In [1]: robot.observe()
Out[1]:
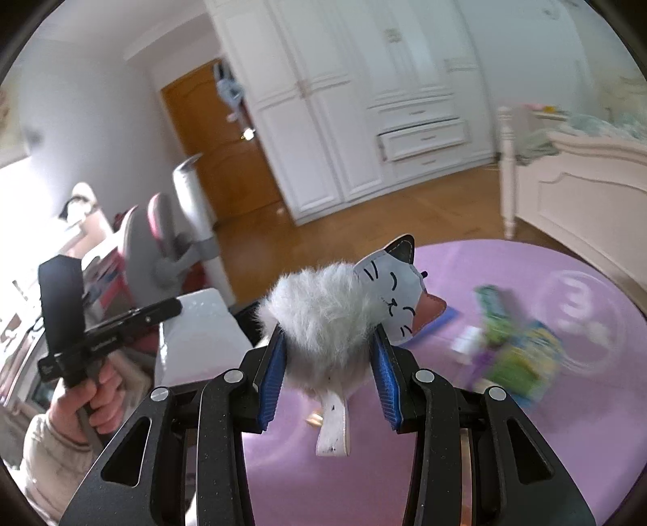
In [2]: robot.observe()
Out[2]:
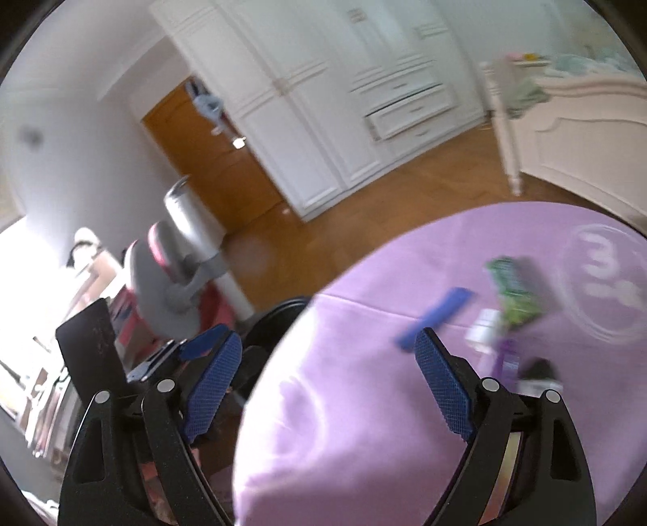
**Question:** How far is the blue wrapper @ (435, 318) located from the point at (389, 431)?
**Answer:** 0.124 m

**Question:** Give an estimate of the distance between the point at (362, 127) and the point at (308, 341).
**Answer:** 1.914 m

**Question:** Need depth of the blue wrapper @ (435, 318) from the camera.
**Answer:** 0.241 m

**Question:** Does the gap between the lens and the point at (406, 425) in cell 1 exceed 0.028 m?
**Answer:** Yes

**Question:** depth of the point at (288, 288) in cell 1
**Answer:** 0.127 m

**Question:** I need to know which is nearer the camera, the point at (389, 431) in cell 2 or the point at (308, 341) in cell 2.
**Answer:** The point at (389, 431) in cell 2

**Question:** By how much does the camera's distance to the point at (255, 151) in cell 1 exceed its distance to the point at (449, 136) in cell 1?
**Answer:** 0.891 m

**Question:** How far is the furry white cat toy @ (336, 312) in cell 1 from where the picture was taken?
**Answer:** 0.113 m

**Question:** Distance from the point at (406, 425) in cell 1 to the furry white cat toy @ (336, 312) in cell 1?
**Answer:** 0.061 m

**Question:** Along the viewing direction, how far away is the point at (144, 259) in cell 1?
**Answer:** 0.636 m

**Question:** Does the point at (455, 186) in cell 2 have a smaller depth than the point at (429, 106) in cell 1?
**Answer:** Yes

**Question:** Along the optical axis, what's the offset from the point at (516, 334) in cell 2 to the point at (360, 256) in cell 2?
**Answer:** 1.170 m

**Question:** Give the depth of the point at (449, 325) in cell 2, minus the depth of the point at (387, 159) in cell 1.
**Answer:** -1.681 m

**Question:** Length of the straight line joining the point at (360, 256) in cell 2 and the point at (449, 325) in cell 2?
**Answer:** 1.129 m

